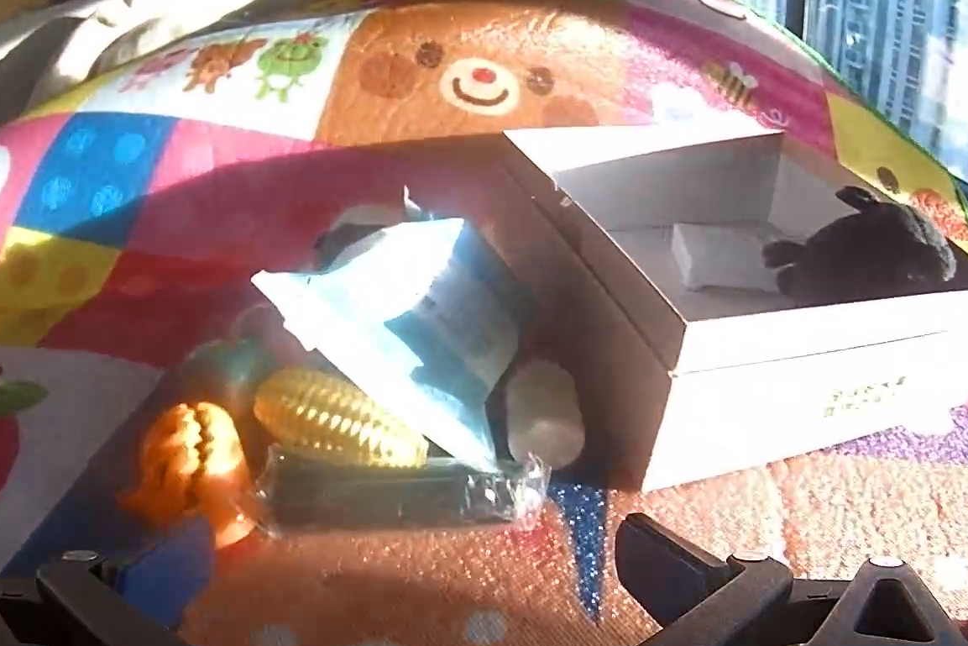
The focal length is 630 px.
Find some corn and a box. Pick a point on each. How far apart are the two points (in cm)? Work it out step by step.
Corn: pixel (335, 417), depth ≈ 20.4 cm
Box: pixel (787, 333), depth ≈ 17.2 cm
Offset in the image plane ≈ 14.6 cm
Depth offset = 20.4 − 17.2 = 3.2 cm
Distance = √(offset in the image plane² + depth offset²) = √(14.6² + 3.2²) = 14.9 cm
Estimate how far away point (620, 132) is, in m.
0.325
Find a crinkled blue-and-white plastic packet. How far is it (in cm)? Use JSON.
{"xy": [410, 324], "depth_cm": 20.0}
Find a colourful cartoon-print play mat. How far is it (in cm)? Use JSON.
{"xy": [787, 526], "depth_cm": 18.5}
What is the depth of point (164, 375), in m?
0.272
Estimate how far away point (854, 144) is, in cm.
40.9
